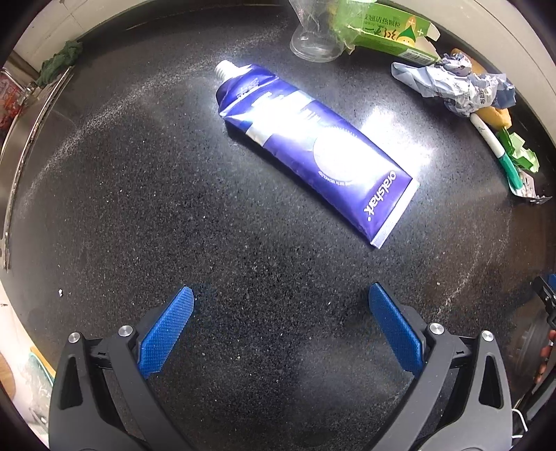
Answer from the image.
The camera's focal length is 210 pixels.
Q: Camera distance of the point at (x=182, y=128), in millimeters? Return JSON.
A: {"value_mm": 147}
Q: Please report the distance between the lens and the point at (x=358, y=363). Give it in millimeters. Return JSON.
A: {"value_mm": 122}
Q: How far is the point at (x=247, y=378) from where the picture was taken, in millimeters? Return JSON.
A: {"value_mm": 120}
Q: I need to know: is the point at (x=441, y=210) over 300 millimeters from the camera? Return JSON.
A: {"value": false}
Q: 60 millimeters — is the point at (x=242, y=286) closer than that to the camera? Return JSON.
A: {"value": false}
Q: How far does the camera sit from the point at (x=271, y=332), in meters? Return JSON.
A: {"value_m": 0.126}
